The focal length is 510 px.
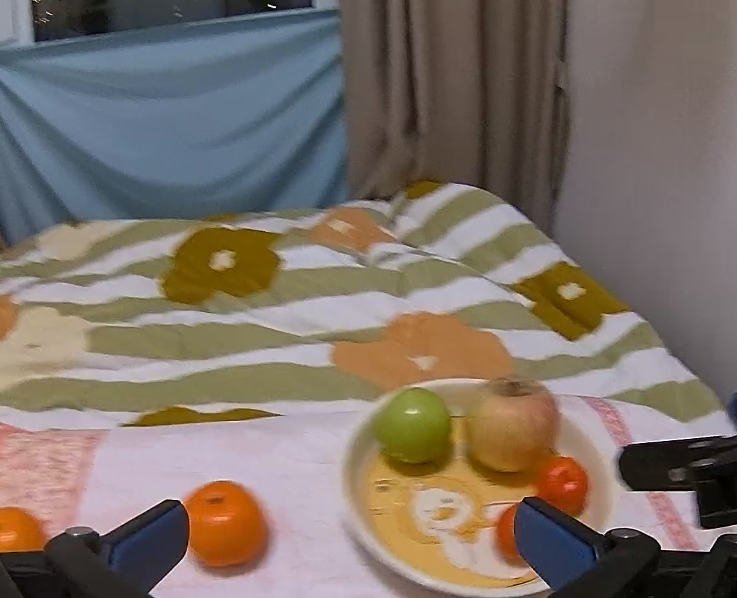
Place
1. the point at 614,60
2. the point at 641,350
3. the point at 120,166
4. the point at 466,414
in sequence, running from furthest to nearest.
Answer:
the point at 120,166 > the point at 614,60 > the point at 641,350 > the point at 466,414

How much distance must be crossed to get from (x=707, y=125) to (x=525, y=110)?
610 mm

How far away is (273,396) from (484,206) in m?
0.72

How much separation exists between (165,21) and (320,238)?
883 millimetres

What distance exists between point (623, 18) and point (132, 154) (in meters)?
1.40

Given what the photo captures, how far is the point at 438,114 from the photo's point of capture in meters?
1.25

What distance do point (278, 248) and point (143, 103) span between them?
0.77 metres

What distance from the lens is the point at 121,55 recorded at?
1255mm

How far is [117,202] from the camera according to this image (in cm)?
143.9

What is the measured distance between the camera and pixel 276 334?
0.85 meters

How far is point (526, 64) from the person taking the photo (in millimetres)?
1331

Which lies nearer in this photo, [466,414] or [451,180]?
[466,414]

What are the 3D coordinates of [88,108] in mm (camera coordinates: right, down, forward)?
(-813, -606, 1298)

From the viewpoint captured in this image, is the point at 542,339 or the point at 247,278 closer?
the point at 542,339

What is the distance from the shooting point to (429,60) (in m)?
1.18

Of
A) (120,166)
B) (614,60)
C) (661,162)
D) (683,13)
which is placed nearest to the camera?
(683,13)

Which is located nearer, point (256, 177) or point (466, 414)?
point (466, 414)

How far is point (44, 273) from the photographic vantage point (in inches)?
41.83

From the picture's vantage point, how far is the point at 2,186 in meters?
1.30

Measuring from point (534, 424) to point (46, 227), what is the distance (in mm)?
1610

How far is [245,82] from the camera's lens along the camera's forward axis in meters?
1.39

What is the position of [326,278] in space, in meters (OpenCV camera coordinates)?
(-0.075, -0.038, 0.928)

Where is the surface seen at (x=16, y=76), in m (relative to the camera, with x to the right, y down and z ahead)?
(-1.030, -0.731, 1.174)
